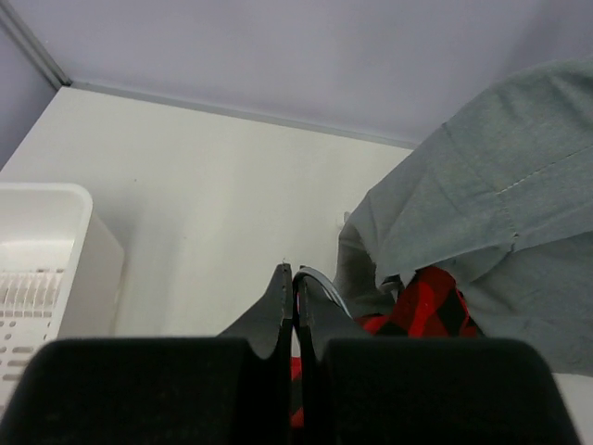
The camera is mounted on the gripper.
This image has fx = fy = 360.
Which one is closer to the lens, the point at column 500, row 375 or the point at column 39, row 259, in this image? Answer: The point at column 500, row 375
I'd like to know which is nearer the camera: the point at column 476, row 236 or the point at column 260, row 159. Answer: The point at column 476, row 236
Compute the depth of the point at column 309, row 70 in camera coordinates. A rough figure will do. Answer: Around 61 cm
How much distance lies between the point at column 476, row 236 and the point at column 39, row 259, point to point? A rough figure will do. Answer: Around 65 cm
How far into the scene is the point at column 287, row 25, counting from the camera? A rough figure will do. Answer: Around 55 cm
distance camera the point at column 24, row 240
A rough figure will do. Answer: Around 59 cm
